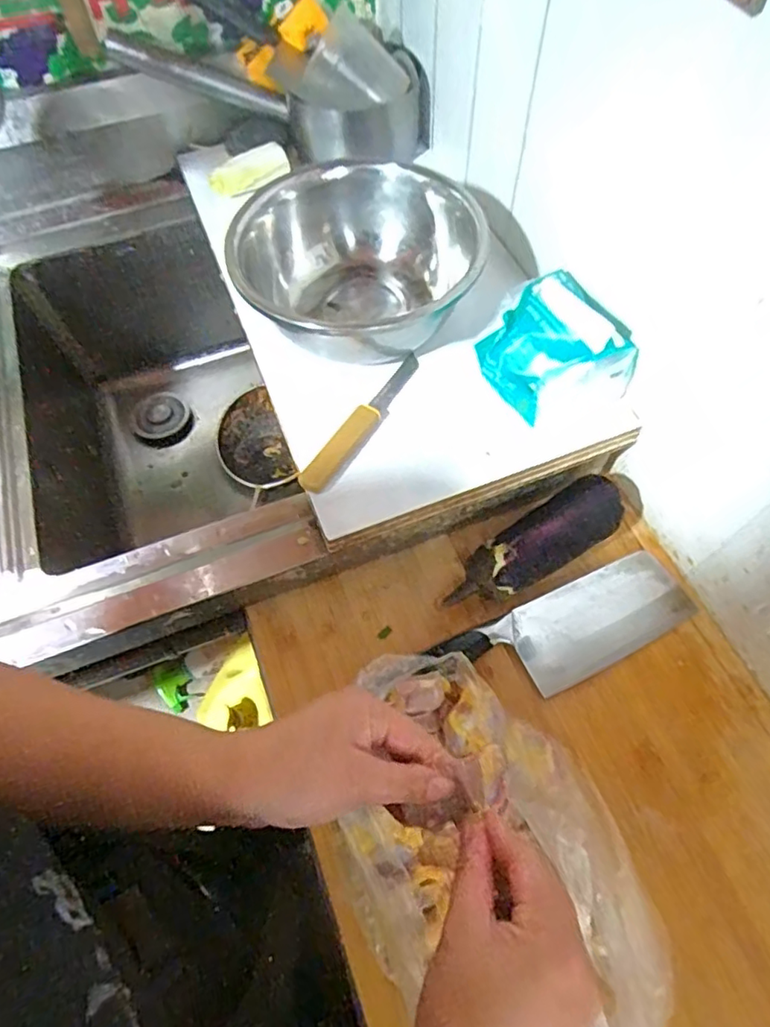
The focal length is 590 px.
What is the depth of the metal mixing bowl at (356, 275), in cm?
57.9
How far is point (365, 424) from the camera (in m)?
0.522
